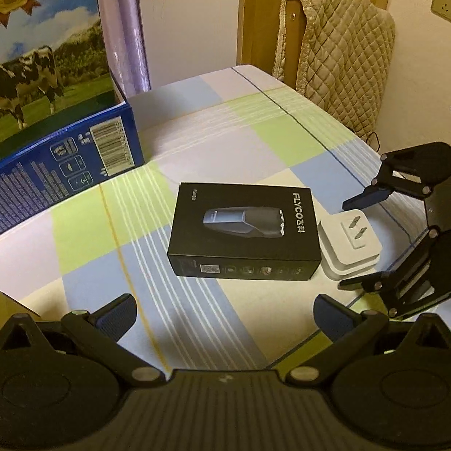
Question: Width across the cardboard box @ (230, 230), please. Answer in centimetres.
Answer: 8.4

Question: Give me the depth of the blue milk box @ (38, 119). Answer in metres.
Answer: 0.202

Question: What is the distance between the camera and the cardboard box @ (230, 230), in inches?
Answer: 8.7

